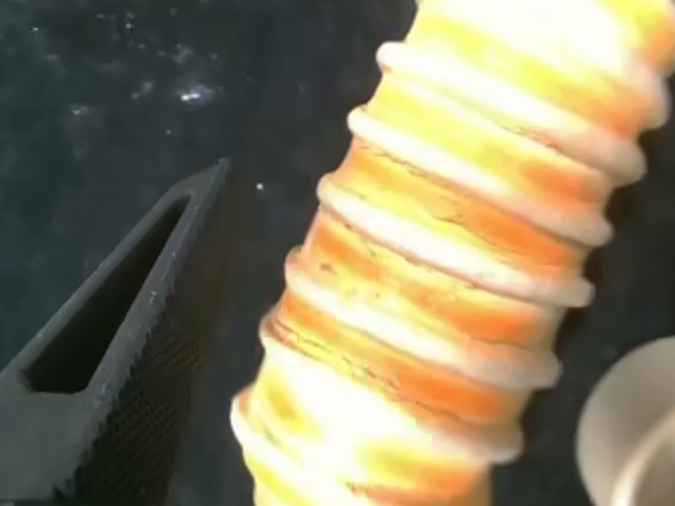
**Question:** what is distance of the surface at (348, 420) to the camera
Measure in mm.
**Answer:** The surface at (348, 420) sits about 135 millimeters away.

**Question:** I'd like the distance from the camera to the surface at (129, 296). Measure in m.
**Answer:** 0.099 meters.

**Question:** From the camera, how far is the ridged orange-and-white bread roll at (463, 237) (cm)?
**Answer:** The camera is 12.5 centimeters from the ridged orange-and-white bread roll at (463, 237).

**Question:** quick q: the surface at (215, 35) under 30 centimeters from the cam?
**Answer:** Yes

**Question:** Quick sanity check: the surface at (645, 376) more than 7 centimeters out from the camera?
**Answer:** Yes

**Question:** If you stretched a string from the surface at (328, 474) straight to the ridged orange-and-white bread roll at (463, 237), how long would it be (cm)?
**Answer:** roughly 5.8 centimeters

